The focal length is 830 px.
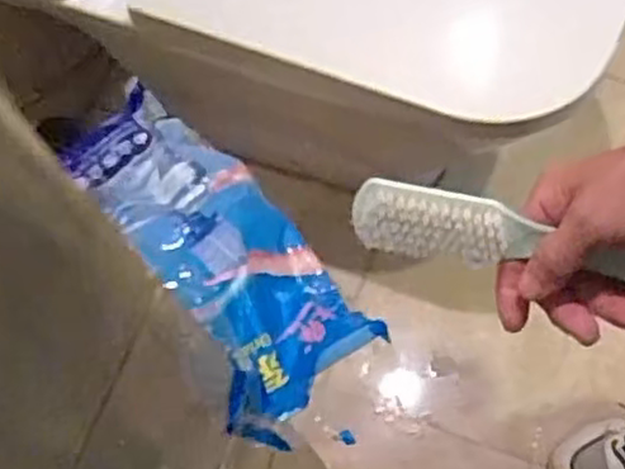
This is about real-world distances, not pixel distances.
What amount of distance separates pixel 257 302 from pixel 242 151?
0.979 metres

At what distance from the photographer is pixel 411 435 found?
3.865 ft

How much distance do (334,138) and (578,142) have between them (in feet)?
1.410

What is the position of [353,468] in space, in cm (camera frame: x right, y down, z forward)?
(5.7, 33.1, 116.1)

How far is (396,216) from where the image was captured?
0.408 meters

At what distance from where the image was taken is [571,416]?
114.0 centimetres

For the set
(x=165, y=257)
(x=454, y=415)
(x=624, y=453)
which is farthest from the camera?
(x=454, y=415)

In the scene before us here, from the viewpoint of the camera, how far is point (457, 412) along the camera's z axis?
3.871 feet

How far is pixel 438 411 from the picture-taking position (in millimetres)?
1185

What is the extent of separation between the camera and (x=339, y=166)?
147.3cm

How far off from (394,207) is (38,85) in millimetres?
910

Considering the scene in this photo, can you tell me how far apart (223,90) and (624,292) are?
3.213 ft

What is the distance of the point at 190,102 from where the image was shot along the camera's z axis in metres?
1.326

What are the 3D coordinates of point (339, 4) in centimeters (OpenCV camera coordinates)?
(4.3, -35.8, 133.0)

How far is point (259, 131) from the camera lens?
4.598 feet

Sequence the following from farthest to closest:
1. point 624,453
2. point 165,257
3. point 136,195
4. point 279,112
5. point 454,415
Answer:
1. point 279,112
2. point 454,415
3. point 624,453
4. point 136,195
5. point 165,257

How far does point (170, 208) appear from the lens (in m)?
0.520

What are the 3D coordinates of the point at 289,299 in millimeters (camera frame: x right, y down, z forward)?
(-13, 38, 488)

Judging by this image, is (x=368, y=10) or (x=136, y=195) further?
(x=368, y=10)

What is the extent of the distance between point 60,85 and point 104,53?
0.080m

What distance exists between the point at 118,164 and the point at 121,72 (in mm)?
732

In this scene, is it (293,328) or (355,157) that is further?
(355,157)

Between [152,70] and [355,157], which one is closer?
[152,70]
